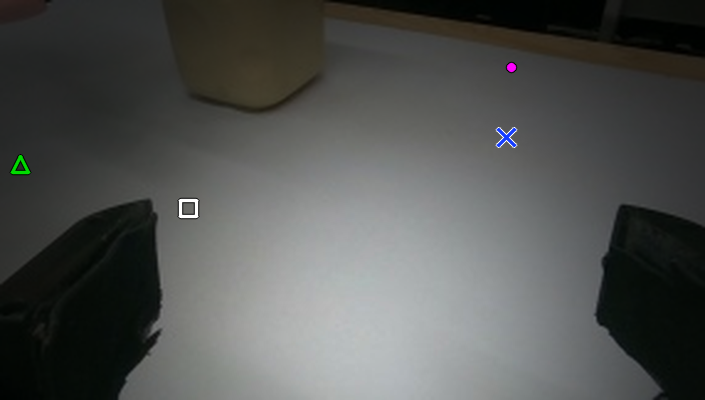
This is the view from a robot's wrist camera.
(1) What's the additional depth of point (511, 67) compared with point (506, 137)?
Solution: 0.078m
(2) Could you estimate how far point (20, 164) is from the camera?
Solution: 0.305m
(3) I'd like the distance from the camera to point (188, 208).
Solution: 0.265m
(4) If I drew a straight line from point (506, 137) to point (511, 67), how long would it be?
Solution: 0.100m
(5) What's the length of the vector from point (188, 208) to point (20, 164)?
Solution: 0.123m
